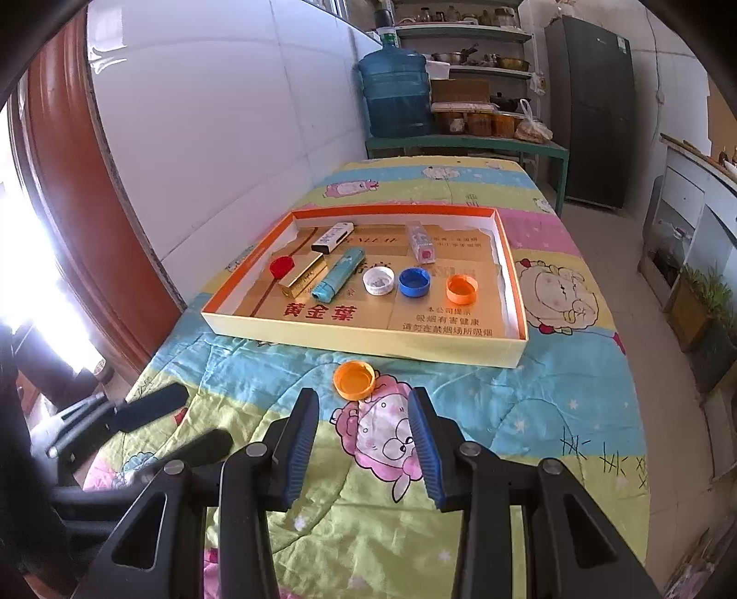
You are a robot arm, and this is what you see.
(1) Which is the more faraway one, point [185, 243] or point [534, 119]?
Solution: point [534, 119]
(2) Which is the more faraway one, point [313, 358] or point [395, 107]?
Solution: point [395, 107]
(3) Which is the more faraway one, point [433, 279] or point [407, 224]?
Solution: point [407, 224]
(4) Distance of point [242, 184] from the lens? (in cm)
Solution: 39.9
